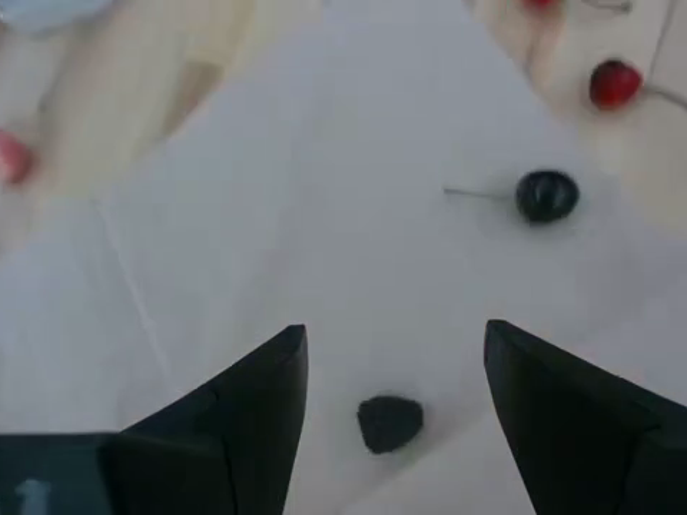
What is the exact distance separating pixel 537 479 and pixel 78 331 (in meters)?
0.26

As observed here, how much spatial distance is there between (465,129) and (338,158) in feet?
0.21

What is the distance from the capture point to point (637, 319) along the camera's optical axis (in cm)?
18.7

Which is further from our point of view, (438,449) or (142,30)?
(142,30)

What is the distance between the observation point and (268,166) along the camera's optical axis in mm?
253

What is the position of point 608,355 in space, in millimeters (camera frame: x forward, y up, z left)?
(186, -40, -109)

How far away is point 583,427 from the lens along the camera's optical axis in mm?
67

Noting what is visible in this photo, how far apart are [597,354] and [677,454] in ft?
0.51

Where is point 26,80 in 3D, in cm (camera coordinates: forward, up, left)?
(32.6, 12.4, 22.2)

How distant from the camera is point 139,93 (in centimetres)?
29.4

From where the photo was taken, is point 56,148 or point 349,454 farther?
point 56,148

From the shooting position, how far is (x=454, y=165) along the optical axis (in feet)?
0.73

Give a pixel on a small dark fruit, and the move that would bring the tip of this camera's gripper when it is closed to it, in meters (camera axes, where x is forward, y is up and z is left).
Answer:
(390, 422), offset (0.084, -0.049, -0.008)

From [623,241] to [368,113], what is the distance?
13.6 cm

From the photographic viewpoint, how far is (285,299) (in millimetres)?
232

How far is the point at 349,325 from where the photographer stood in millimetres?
220

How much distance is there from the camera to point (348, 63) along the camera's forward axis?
0.834 feet

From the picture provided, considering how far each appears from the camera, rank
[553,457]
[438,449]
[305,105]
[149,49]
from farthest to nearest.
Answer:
[149,49] > [305,105] > [438,449] > [553,457]

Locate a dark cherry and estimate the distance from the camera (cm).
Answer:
(546, 195), 19.2 cm
